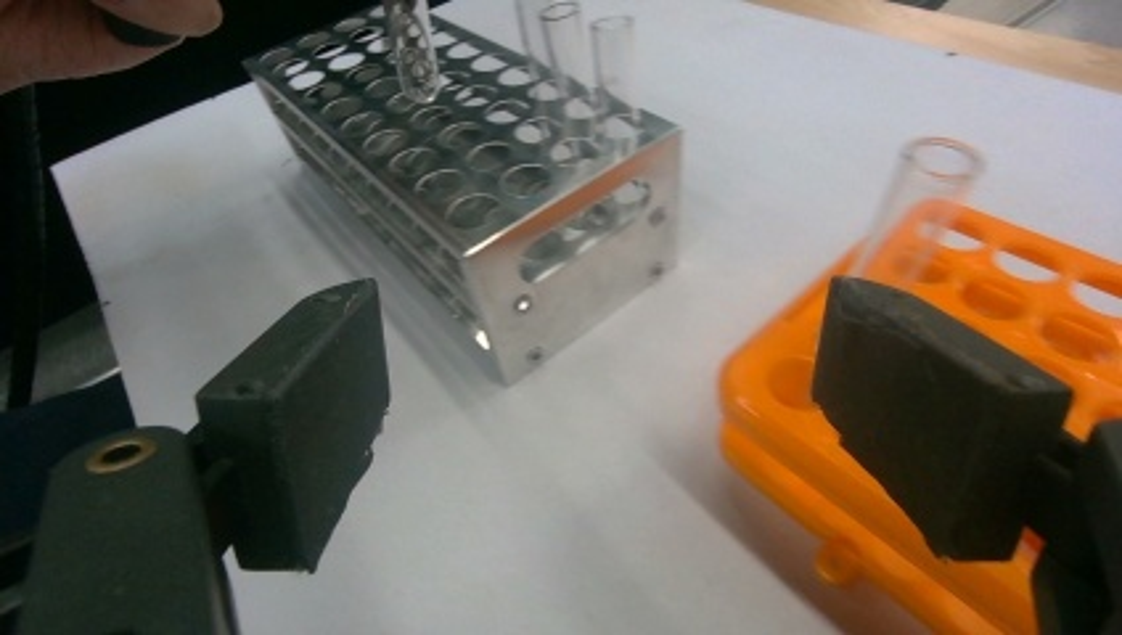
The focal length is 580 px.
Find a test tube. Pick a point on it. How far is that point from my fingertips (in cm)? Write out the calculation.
Where the fingertips would meet: at (605, 361), depth ≈ 11.2 cm
Test tube: at (938, 175), depth ≈ 12.1 cm
Ahead = object depth − fingertip depth = 12.1 − 11.2 = 0.9 cm
Right of the fingertips ≈ 7.2 cm
Down from the fingertips ≈ -3.9 cm
Distance = √(ahead² + right² + down²) = √(0.9² + 7.2² + (-3.9)²) = 8.2 cm
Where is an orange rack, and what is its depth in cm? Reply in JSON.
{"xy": [1033, 292], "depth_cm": 17.6}
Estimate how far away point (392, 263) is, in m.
0.30
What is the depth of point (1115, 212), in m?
0.26
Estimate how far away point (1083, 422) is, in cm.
14.7
